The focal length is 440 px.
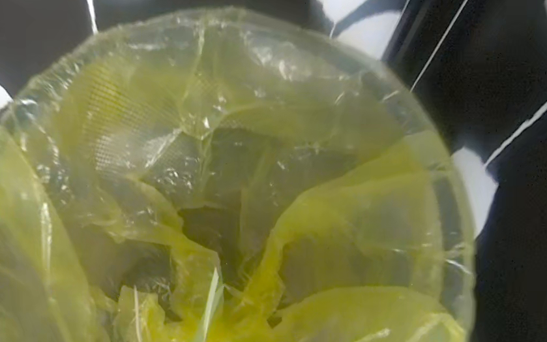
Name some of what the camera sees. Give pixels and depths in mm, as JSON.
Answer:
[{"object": "yellow-lined bin", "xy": [216, 211], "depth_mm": 368}]

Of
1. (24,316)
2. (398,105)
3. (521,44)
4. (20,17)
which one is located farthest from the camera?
(521,44)

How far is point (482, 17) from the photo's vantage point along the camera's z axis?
1.410 ft

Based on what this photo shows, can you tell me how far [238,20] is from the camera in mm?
253

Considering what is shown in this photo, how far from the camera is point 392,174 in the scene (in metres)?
0.238

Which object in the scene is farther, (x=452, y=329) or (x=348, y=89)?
(x=348, y=89)

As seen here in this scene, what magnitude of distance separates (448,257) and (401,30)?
0.322 m

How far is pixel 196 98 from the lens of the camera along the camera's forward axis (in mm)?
286

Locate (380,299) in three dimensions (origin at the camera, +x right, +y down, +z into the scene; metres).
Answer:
(0.044, 0.055, 0.211)

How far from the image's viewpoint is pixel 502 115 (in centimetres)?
42.7

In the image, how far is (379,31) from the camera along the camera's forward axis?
47.6cm

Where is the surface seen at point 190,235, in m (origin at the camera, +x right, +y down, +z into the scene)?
(-0.074, 0.053, 0.378)

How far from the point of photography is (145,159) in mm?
303

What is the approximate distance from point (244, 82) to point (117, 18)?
15.8cm

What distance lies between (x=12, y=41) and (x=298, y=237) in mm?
280

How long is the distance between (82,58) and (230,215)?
0.182 meters

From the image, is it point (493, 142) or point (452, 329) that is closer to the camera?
point (452, 329)

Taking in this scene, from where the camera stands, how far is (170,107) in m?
0.285
